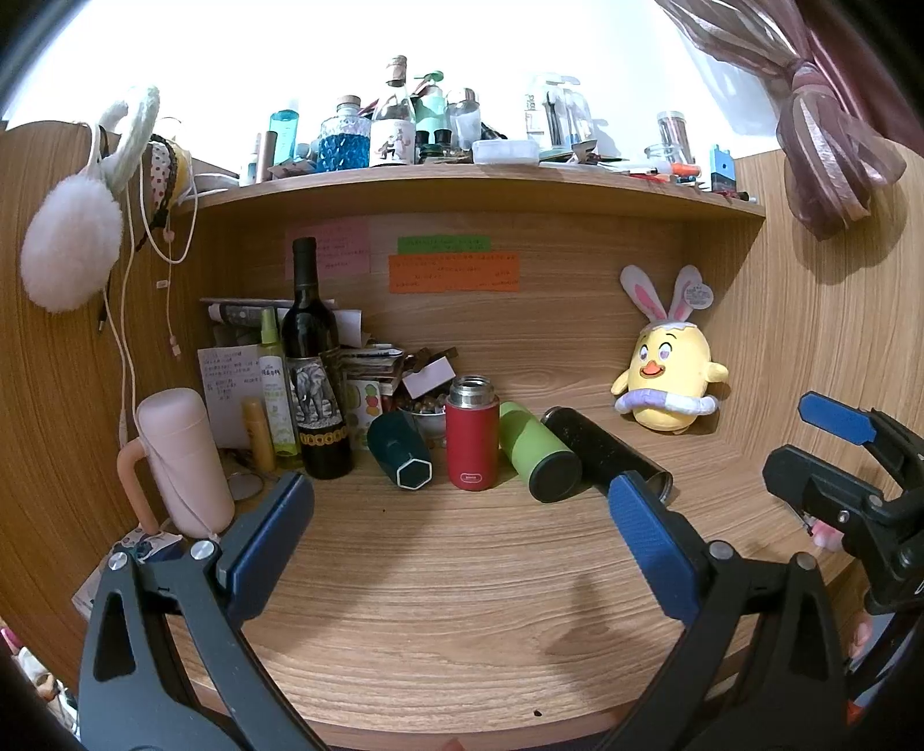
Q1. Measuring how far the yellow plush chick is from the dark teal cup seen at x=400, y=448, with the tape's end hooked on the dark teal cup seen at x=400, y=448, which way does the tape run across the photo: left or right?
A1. Right

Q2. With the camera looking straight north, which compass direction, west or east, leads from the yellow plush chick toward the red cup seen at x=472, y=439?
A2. West

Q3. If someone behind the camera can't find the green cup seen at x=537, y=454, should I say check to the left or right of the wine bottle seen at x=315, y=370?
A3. Right

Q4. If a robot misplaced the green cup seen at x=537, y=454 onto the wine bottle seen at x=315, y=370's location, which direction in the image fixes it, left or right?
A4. Right

